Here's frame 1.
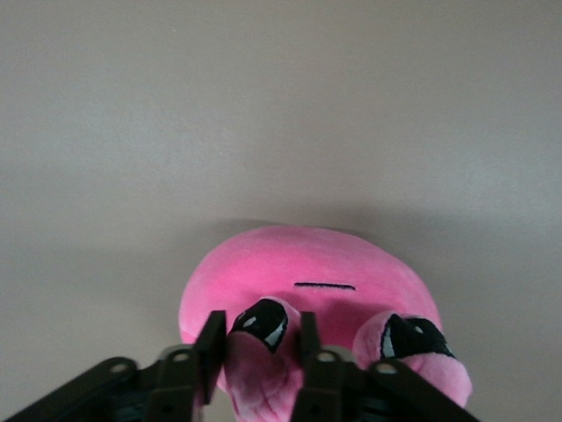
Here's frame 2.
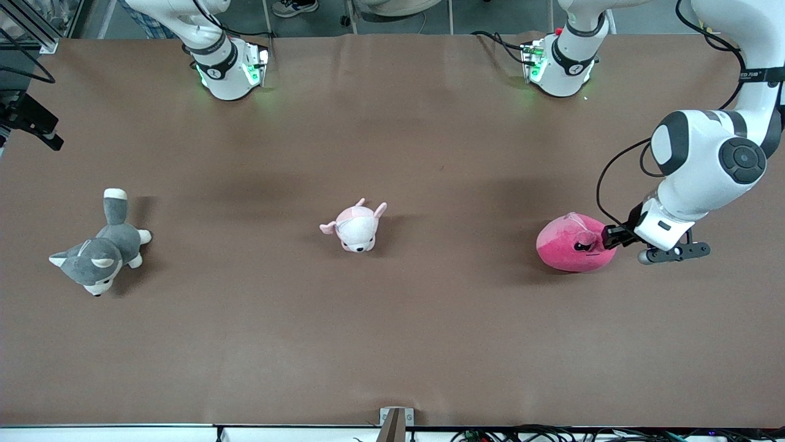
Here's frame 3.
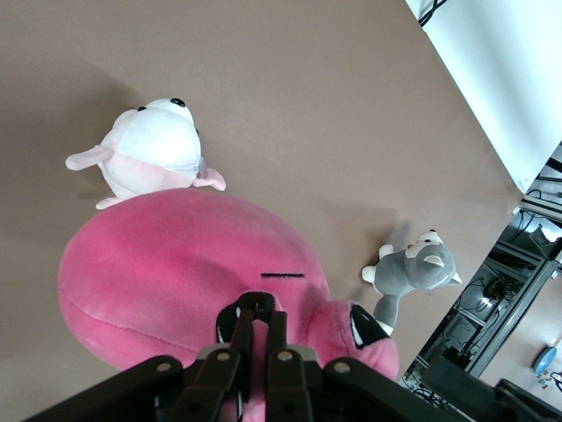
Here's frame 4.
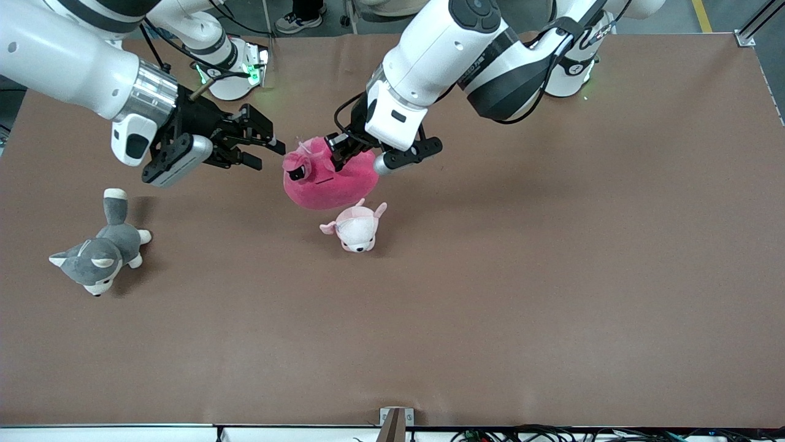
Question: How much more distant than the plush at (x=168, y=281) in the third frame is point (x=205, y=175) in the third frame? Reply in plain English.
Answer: Seen from the camera, point (x=205, y=175) in the third frame lies further off than the plush at (x=168, y=281) in the third frame by about 25.3 centimeters.

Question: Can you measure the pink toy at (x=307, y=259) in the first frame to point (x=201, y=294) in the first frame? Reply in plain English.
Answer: Taking depth into account, the pink toy at (x=307, y=259) in the first frame and point (x=201, y=294) in the first frame are 7.7 centimeters apart.

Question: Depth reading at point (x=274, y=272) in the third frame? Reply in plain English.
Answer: The camera's distance to point (x=274, y=272) in the third frame comes out to 19.0 centimeters.

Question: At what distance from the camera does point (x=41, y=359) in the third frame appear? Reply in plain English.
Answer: The camera is separated from point (x=41, y=359) in the third frame by 51.5 centimeters.

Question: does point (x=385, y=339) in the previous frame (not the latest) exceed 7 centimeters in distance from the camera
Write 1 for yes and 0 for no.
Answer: 1

